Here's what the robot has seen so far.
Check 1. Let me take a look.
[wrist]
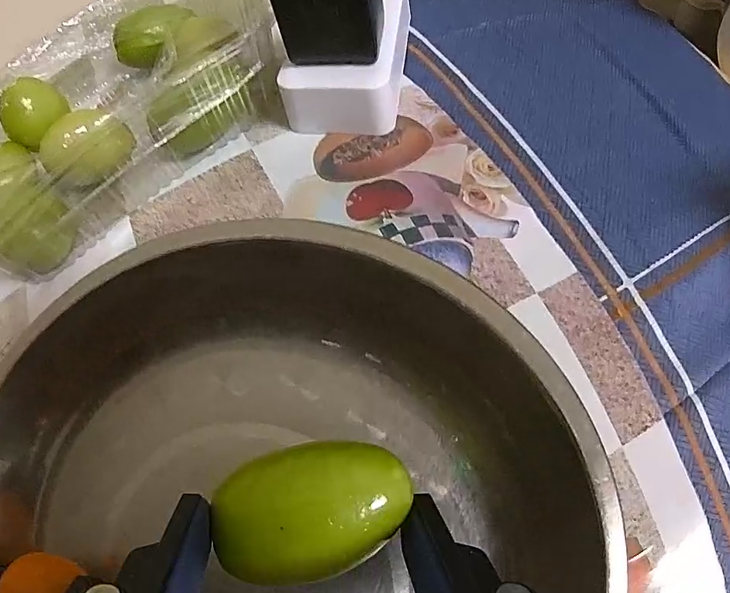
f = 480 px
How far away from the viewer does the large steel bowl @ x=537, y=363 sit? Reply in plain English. From the viewpoint of this photo, the large steel bowl @ x=537, y=363 is 12.4 cm away.
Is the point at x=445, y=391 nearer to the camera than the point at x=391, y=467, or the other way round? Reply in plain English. Comparing the point at x=391, y=467 and the point at x=445, y=391, the smaller distance from the camera belongs to the point at x=391, y=467.
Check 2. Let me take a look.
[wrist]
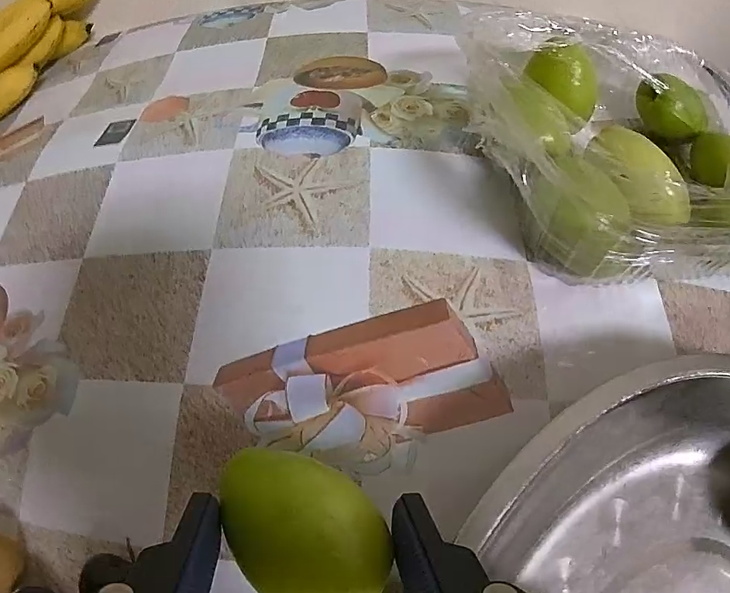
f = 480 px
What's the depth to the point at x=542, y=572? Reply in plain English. The point at x=542, y=572 is at a depth of 12.8 cm.
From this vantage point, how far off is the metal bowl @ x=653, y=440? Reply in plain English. The metal bowl @ x=653, y=440 sits 14.2 cm from the camera.
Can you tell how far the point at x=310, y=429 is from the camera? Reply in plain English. The point at x=310, y=429 sits 15.6 cm from the camera.
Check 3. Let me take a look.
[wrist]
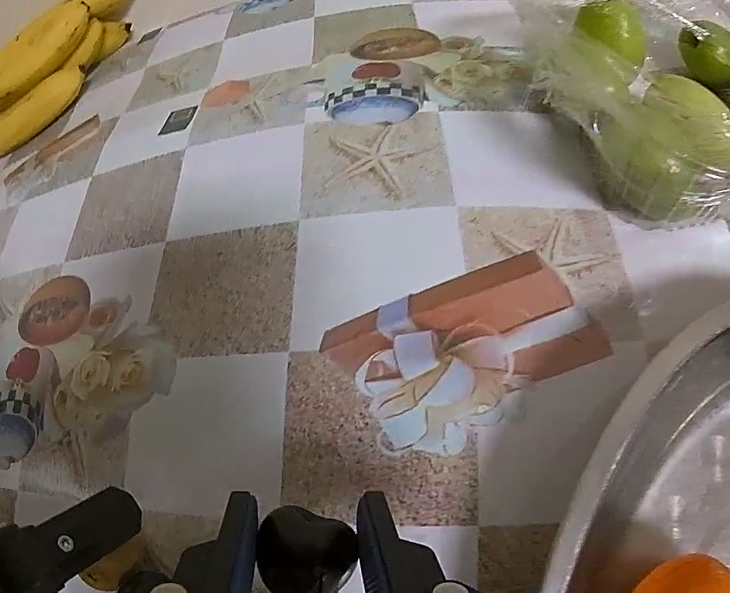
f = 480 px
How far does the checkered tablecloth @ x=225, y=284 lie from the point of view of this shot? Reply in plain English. The picture puts the checkered tablecloth @ x=225, y=284 at a depth of 19.4 cm.
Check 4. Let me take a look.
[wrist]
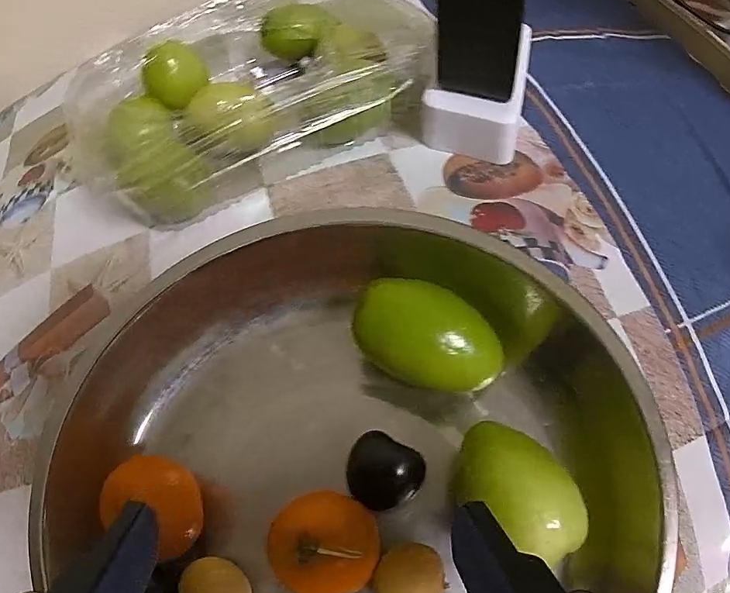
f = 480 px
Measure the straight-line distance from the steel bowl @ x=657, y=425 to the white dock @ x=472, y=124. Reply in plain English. The white dock @ x=472, y=124 lies at a distance from the steel bowl @ x=657, y=425 of about 15.9 cm.
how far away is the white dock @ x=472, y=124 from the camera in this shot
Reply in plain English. Relative to the camera, the white dock @ x=472, y=124 sits at a depth of 22.3 cm.
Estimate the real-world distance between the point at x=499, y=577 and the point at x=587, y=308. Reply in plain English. The 3D distance between the point at x=499, y=577 and the point at x=587, y=308 comes to 11.1 cm.
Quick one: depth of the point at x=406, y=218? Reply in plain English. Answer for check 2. Measured from the camera, the point at x=406, y=218 is 20.4 cm away.
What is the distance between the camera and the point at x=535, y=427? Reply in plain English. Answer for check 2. The camera depth at the point at x=535, y=427 is 15.7 cm.
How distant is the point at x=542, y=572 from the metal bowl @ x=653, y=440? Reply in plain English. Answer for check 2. The distance of the metal bowl @ x=653, y=440 from the point at x=542, y=572 is about 6.1 cm.
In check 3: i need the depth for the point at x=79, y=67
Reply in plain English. The camera sees the point at x=79, y=67 at a depth of 30.2 cm.
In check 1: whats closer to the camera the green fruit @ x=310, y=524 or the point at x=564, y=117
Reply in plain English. Of the green fruit @ x=310, y=524 and the point at x=564, y=117, the shallower in depth is the green fruit @ x=310, y=524.
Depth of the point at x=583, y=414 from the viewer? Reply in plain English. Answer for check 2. The point at x=583, y=414 lies at roughly 12.6 cm from the camera.
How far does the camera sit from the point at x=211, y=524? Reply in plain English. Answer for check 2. The range from the camera to the point at x=211, y=524 is 9.8 cm.
